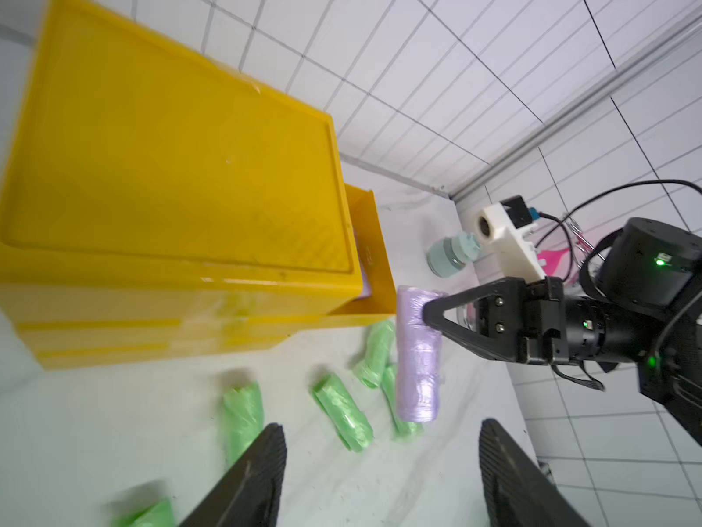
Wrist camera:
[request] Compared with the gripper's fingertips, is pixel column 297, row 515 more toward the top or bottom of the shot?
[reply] Bottom.
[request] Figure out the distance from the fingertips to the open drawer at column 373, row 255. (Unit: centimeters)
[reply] 32.9 centimeters.
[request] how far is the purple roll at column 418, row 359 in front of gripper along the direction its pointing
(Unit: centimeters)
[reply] 13.1 centimeters.
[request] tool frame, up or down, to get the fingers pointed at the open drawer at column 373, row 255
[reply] Down.
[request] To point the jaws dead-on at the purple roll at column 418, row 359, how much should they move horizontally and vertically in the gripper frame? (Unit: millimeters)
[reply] Right by 37 millimeters; down by 97 millimeters.
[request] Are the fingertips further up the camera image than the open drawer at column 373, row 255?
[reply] No.
